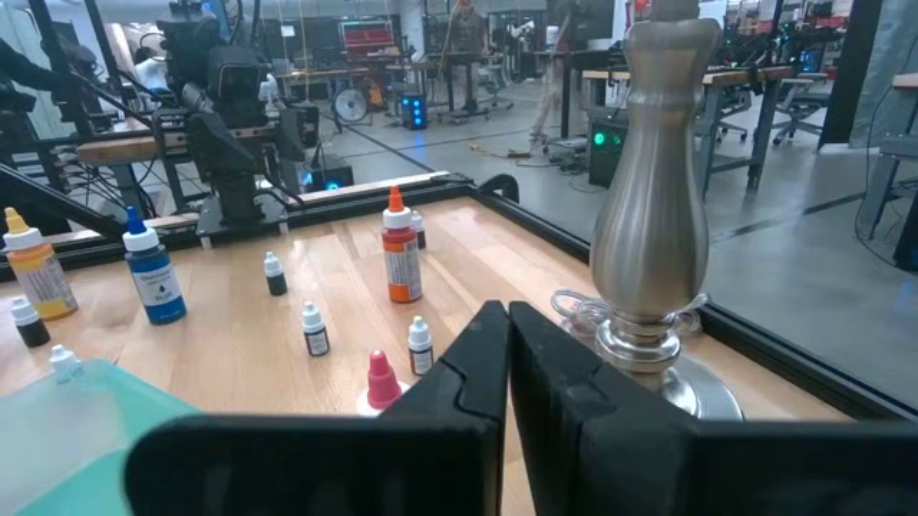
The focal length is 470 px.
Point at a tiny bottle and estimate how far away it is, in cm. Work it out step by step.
Position in the image: (313, 327)
Endpoints: (307, 301), (320, 354)
Size in pixels = sqrt((320 - 307)**2 + (354 - 301)**2) = 55 px
Real size ~ 4.8 cm
Distance from the camera = focal length * real size / size in pixels = 470 * 4.8 / 55 = 41.0 cm
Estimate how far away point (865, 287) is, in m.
2.03
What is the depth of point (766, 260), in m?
2.30
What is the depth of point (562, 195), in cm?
309.8
